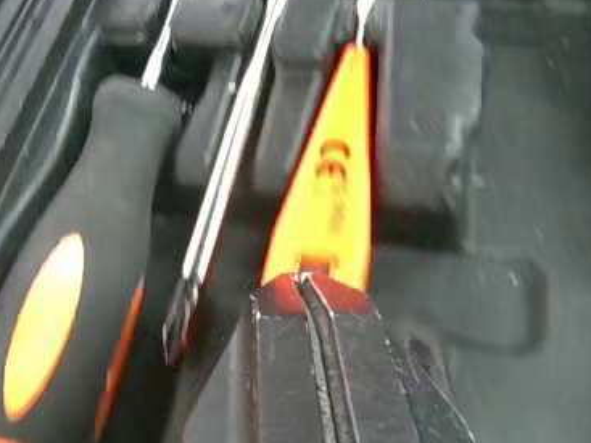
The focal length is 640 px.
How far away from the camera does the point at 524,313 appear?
0.117 meters

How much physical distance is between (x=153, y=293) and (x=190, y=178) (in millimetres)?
24

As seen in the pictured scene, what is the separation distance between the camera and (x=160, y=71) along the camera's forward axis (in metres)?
0.138

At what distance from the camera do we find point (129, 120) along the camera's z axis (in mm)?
124

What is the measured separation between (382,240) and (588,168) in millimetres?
46

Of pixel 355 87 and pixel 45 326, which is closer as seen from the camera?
pixel 45 326

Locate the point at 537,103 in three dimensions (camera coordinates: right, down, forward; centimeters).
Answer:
(5.1, -2.5, 14.2)

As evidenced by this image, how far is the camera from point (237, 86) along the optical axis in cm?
13.4

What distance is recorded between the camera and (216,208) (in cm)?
11.8

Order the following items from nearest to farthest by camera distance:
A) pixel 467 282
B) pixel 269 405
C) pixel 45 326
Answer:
pixel 269 405
pixel 45 326
pixel 467 282

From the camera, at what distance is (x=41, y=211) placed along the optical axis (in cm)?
11.9

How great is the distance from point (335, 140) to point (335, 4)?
36 mm

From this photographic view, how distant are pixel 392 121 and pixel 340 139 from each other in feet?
0.034

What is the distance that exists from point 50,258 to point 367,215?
0.055 metres

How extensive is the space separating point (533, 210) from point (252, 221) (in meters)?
0.055

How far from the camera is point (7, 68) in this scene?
131 mm

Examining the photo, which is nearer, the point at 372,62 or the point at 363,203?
the point at 363,203

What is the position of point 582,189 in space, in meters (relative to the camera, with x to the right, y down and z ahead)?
(0.056, -0.006, 0.131)

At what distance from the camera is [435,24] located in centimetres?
13.5

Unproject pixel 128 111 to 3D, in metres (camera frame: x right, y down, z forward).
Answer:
(-0.033, -0.021, 0.125)

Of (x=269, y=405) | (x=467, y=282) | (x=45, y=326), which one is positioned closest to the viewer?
(x=269, y=405)

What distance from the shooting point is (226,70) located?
0.135 metres
